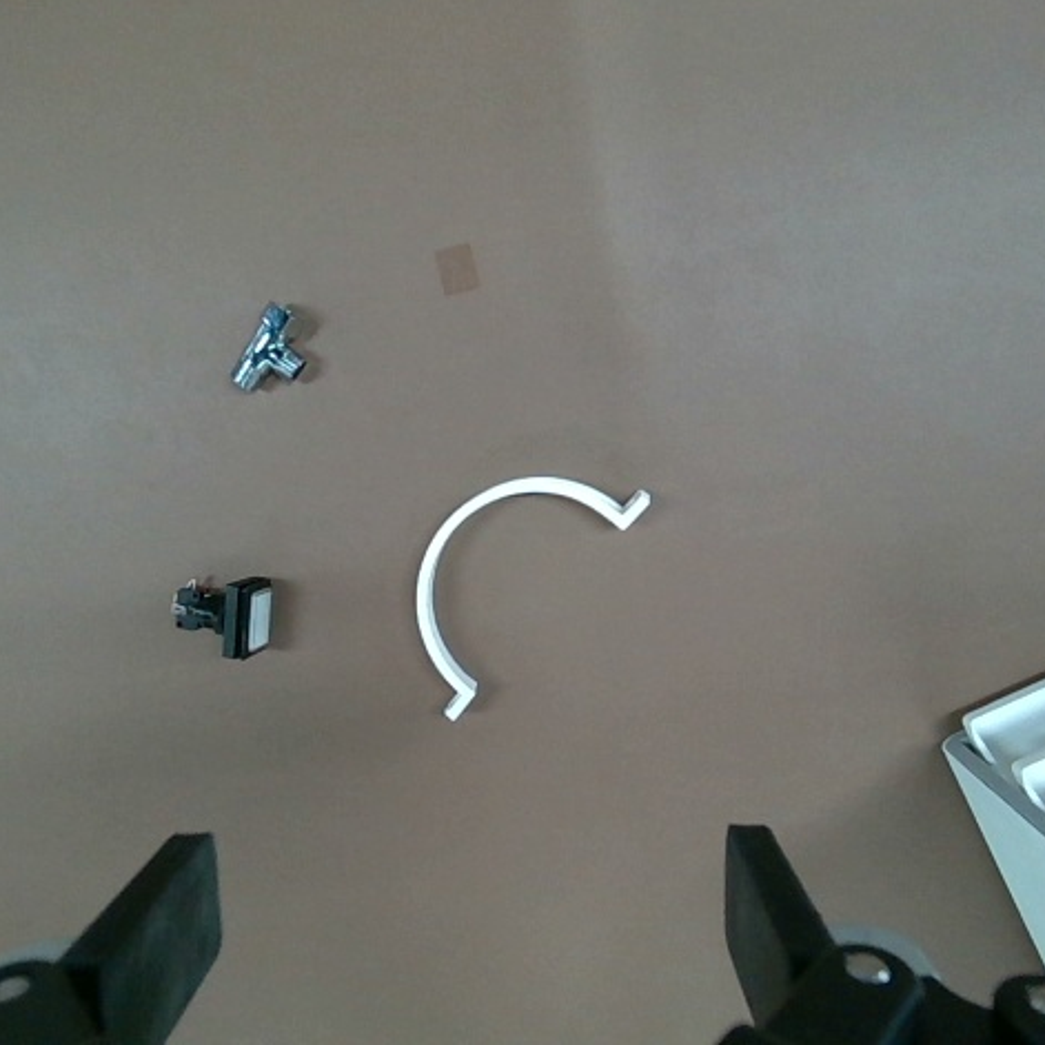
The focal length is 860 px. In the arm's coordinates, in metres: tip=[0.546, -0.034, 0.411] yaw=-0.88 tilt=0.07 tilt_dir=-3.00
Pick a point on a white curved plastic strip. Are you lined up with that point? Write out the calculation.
White curved plastic strip: pixel (540, 484)
Spot straight below the gripper: (538, 523)
Gap right in the picture ~ 0.002 m
Gap up in the picture ~ 0.027 m
Picture right, in the arm's axes = (cos(yaw), sin(yaw)) = (cos(-0.88), sin(-0.88)) = (0.637, -0.771)
Picture up, in the arm's axes = (-sin(yaw), cos(yaw)) = (0.771, 0.637)
Move = gap right * picture right + gap up * picture up = 0.002 * (0.637, -0.771) + 0.027 * (0.771, 0.637) = (0.022, 0.016) m
New position = tip + move = (0.546, -0.034) + (0.022, 0.016) = (0.568, -0.018) m
Distance to move = sqrt(0.022**2 + 0.016**2) = 0.027 m
Lined up (within 0.02 m)? 0.027 >= 0.02, so no
